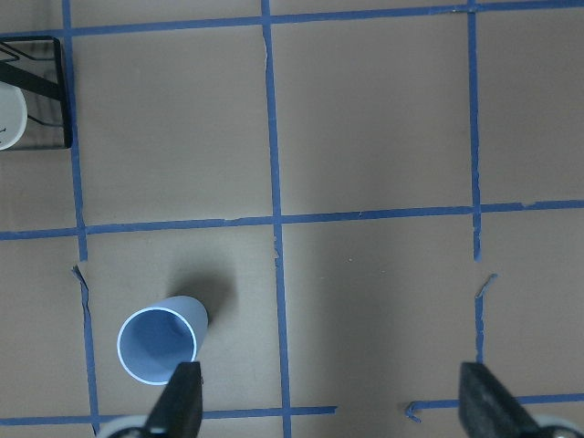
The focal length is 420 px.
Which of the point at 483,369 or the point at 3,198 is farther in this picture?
the point at 3,198

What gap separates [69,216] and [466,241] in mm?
485

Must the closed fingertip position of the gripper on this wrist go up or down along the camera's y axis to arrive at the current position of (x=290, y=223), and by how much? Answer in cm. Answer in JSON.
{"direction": "up", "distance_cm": 5.5}

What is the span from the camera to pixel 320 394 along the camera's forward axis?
52.5cm

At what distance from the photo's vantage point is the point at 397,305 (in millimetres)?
518

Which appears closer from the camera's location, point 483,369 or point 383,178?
point 483,369

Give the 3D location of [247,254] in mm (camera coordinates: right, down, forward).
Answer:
(-57, 41, 518)

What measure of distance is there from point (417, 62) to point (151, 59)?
31.7cm

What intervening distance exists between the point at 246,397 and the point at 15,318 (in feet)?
0.998

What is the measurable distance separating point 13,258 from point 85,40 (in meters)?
0.281

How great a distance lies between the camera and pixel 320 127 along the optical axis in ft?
1.668

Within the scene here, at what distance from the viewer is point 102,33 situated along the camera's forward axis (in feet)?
1.660

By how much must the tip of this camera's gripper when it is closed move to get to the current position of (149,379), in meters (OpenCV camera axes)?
(-0.160, 0.104, 0.270)

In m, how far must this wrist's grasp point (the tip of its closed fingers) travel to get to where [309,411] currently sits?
0.408

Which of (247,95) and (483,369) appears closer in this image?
(483,369)

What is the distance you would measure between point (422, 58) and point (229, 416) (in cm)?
49.6

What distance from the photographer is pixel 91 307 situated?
0.525 meters

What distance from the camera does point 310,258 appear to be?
517 millimetres

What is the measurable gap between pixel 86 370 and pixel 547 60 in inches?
26.68

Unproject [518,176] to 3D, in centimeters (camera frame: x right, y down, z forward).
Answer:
(26.9, -5.3, 50.8)

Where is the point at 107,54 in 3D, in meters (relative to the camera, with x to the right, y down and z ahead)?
(-0.225, -0.200, 0.507)

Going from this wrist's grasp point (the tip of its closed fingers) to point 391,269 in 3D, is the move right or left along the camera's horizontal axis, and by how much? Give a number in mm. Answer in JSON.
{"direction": "right", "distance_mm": 105}

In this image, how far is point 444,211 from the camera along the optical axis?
511 millimetres

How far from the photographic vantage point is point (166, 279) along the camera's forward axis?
0.522 meters

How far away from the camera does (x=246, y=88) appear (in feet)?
1.664
